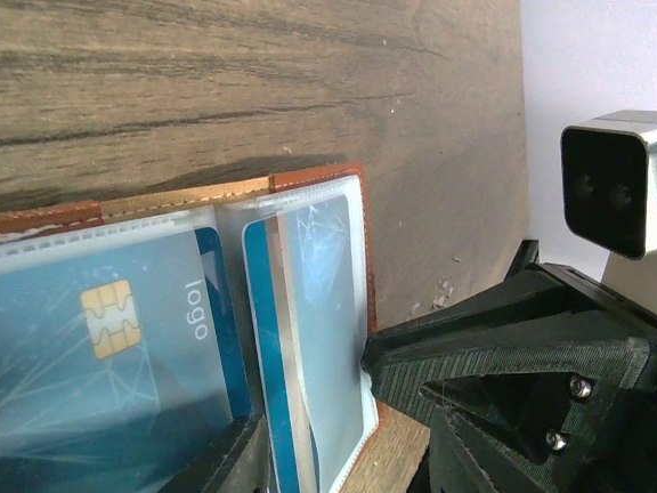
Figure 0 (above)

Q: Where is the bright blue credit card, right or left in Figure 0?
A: Left.
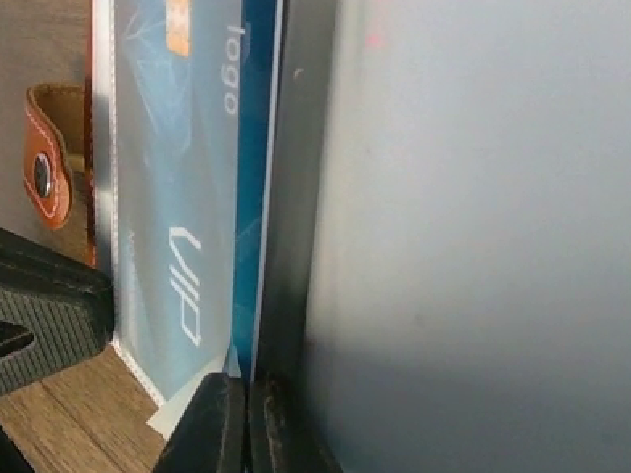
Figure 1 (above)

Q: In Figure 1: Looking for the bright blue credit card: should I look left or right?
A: Left.
